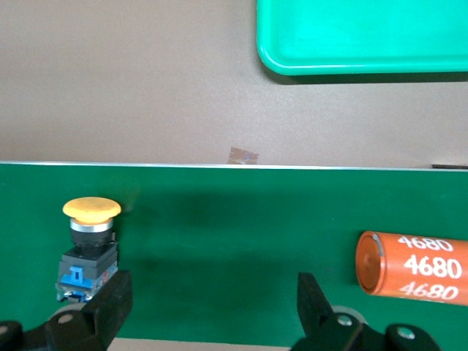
With respect to the gripper tips, the lateral displacement of the orange cylinder at (413, 265) is 129 mm to the right.
The depth of the dark-green conveyor belt at (219, 241) is 227 mm.
In the gripper's forward direction, the gap from the tips to the orange cylinder at (413, 265) measures 21 mm.
